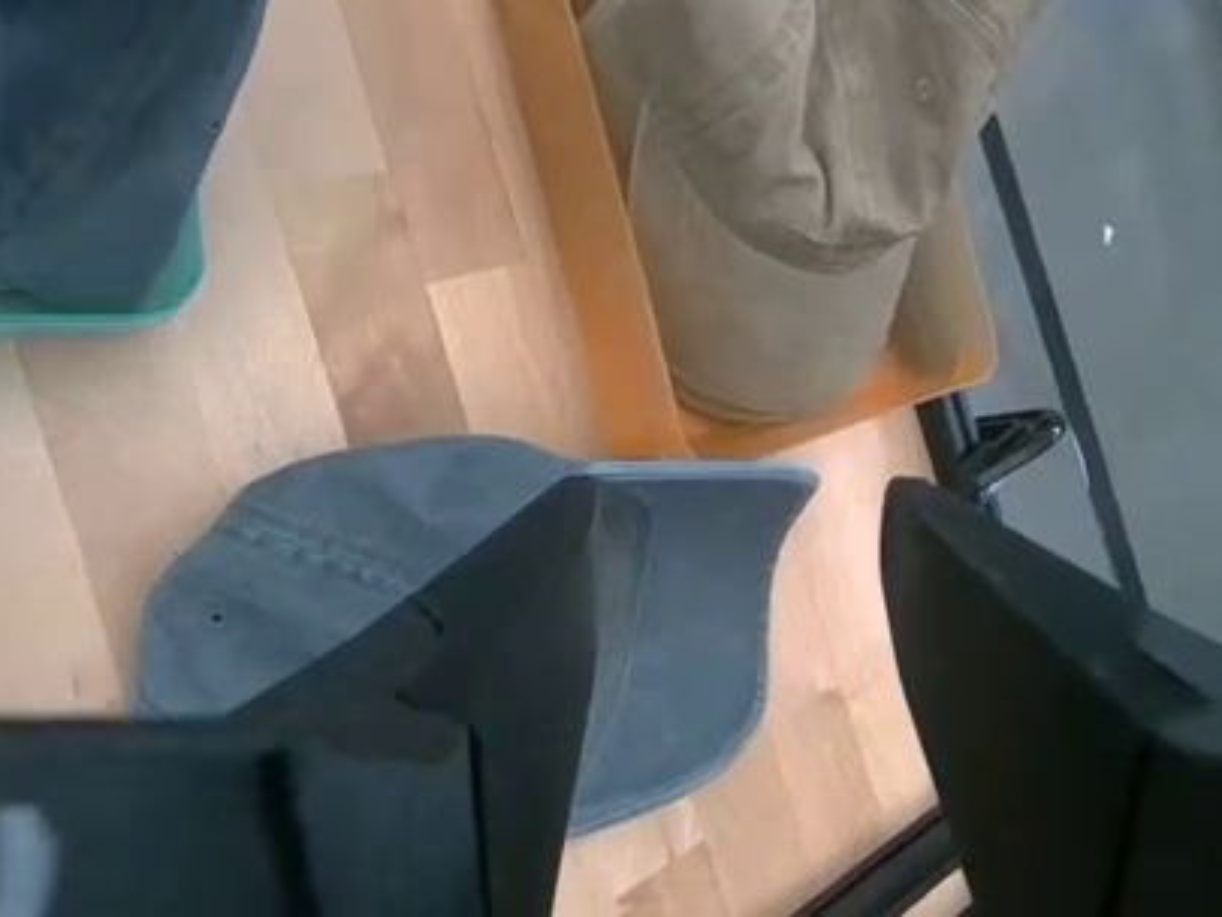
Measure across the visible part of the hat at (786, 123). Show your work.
Physical span ≈ 15.8 cm
Edge pixels: (583, 27), (945, 199)
Span in pixels = √((945 - 583)² + (199 - 27)²) = 401 px
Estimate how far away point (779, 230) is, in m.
0.371
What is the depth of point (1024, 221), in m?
1.904
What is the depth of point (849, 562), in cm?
48.7
